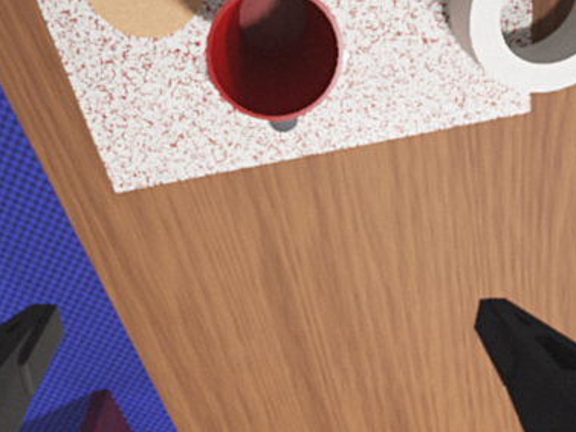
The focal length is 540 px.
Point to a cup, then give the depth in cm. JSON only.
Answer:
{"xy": [274, 51], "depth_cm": 41.2}

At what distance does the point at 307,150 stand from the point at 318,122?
0.027 m

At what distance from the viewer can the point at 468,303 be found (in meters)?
0.563

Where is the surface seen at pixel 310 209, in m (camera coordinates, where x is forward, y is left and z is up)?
(0.497, -0.021, 0.006)

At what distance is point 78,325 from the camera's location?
5.142 feet

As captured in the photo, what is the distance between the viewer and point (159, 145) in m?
0.457

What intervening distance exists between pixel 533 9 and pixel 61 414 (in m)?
1.819

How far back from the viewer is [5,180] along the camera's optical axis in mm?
1312

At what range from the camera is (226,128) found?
45.1 cm

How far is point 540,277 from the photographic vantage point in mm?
548

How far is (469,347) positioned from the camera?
59.6 centimetres

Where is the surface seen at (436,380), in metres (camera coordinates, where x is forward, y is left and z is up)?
(0.622, -0.167, -0.185)

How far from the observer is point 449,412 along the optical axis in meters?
0.652
